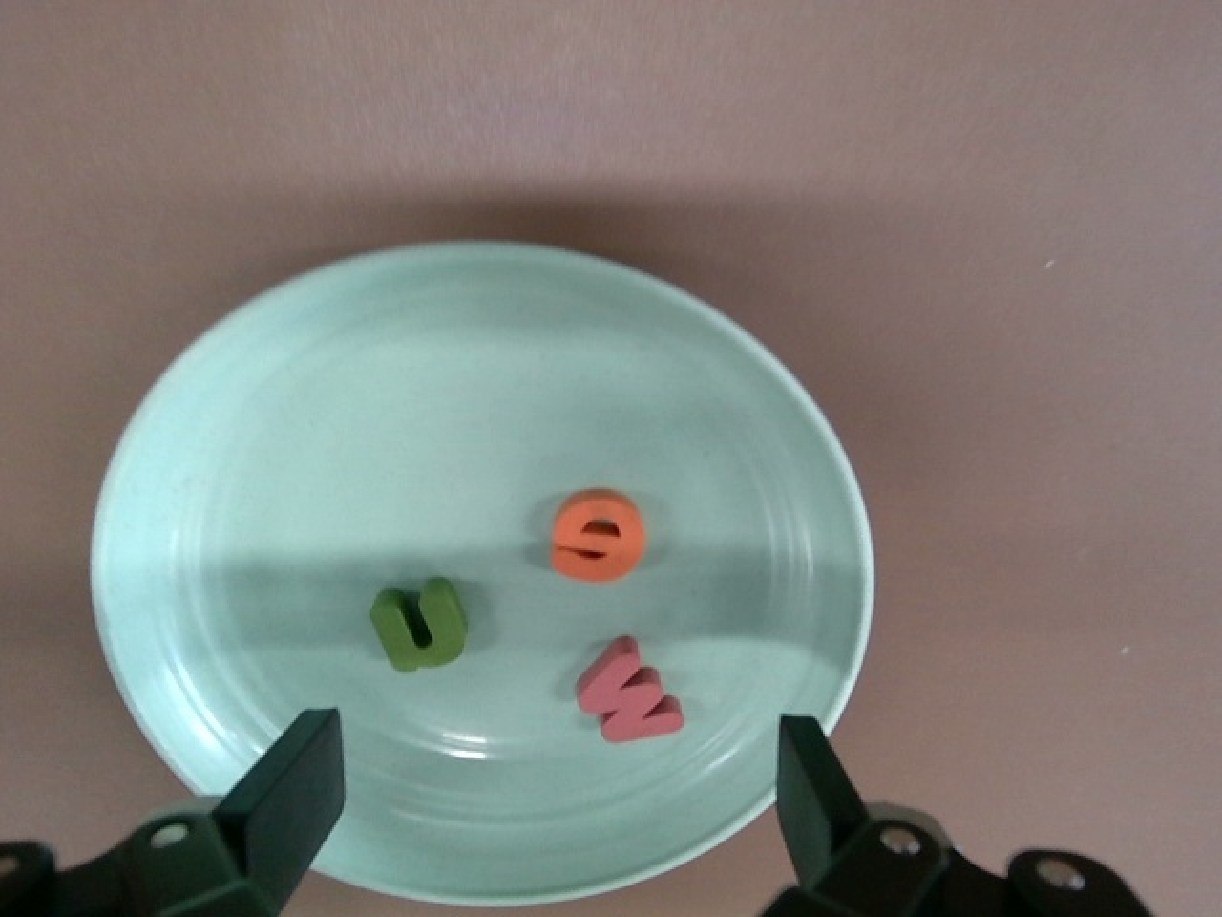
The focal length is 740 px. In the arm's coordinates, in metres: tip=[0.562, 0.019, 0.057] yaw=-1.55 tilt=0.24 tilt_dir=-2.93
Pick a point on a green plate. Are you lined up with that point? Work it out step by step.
Green plate: pixel (380, 419)
Spot straight below the gripper: (567, 603)
Gap right in the image ~ -0.047 m
Gap up in the image ~ 0.057 m
Image right, in the arm's axes = (cos(yaw), sin(yaw)) = (cos(-1.55), sin(-1.55)) = (0.021, -1.000)
Image up, in the arm's axes = (-sin(yaw), cos(yaw)) = (1.000, 0.021)
Move = gap right * image right + gap up * image up = -0.047 * (0.021, -1.000) + 0.057 * (1.000, 0.021) = (0.056, 0.048) m
New position = tip + move = (0.562, 0.019) + (0.056, 0.048) = (0.618, 0.067) m
Length of the move = sqrt(0.056**2 + 0.048**2) = 0.074 m
Lined up (within 0.02 m)? 0.074 >= 0.02, so no
